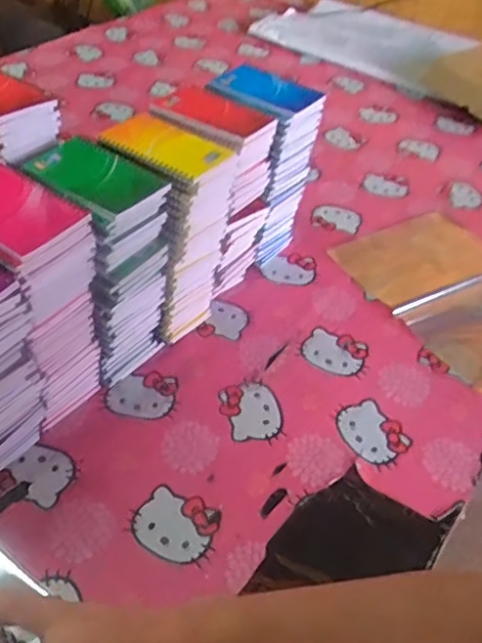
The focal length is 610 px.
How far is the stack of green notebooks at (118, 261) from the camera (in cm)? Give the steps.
Edge pixels: (75, 136), (157, 352)
Physical size ≈ 26.2 cm
Size in the image = √((157 − 75)² + (352 − 136)²) = 231 px
Depth = focal length × physical size / size in the image = 610 × 26.2 / 231 = 69.2 cm
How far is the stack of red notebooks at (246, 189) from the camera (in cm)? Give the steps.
Edge pixels: (174, 89), (240, 281)
Physical size ≈ 26.5 cm
Size in the image = √((240 − 174)² + (281 − 89)²) = 203 px
Depth = focal length × physical size / size in the image = 610 × 26.5 / 203 = 79.6 cm
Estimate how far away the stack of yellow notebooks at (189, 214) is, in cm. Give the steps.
Edge pixels: (138, 113), (205, 321)
Physical size ≈ 26.2 cm
Size in the image = √((205 − 138)² + (321 − 113)²) = 219 px
Depth = focal length × physical size / size in the image = 610 × 26.2 / 219 = 73.0 cm
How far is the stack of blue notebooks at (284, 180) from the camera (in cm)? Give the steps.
Edge pixels: (230, 69), (280, 252)
Physical size ≈ 26.9 cm
Size in the image = √((280 − 230)² + (252 − 69)²) = 190 px
Depth = focal length × physical size / size in the image = 610 × 26.9 / 190 = 86.4 cm
